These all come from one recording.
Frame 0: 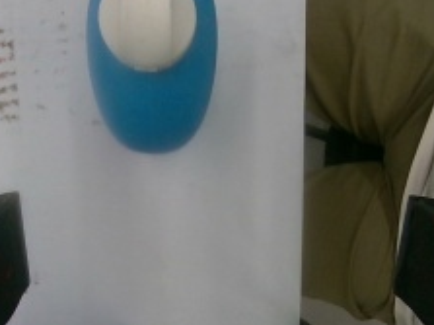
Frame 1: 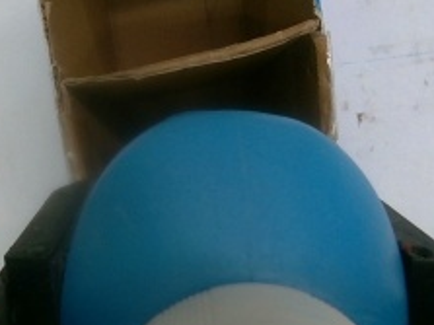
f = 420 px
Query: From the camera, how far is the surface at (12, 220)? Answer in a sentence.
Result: Its depth is about 32.2 cm.
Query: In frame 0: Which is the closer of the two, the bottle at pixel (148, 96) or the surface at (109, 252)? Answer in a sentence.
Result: Pretty sure it's the bottle at pixel (148, 96).
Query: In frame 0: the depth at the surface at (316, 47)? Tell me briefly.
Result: Roughly 47.0 cm.
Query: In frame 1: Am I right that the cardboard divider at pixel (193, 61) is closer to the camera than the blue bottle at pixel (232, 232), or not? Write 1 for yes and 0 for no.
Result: 0
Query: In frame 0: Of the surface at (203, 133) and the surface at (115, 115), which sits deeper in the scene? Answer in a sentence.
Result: It would be the surface at (203, 133).
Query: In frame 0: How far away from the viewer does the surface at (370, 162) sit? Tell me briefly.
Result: Approximately 52.7 cm.
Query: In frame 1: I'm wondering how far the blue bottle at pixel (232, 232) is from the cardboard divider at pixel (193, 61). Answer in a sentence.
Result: They're about 9.9 cm apart.
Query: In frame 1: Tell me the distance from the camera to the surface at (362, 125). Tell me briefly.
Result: About 32.4 cm from the camera.
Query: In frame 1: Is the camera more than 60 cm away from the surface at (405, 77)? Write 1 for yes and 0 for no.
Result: 0
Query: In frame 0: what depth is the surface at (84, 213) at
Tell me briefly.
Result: About 32.4 cm.
